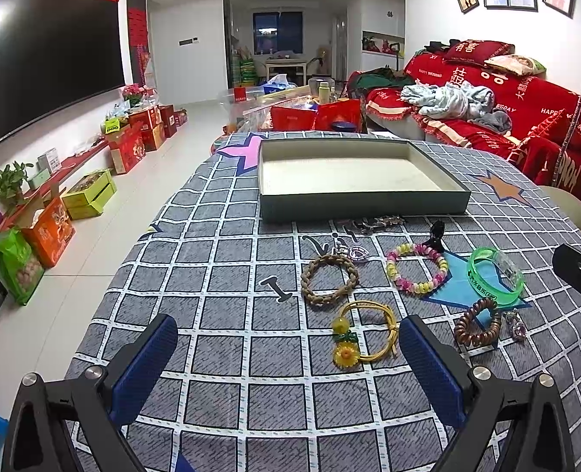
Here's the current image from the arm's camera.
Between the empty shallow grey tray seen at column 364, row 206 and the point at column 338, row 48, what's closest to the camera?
empty shallow grey tray seen at column 364, row 206
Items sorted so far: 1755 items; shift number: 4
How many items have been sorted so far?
1755 items
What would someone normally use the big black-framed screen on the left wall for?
It is normally used for watching shows and videos.
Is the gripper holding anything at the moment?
No, its jaws are open and not holding anything.
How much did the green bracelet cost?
Can't tell the price from the photo.
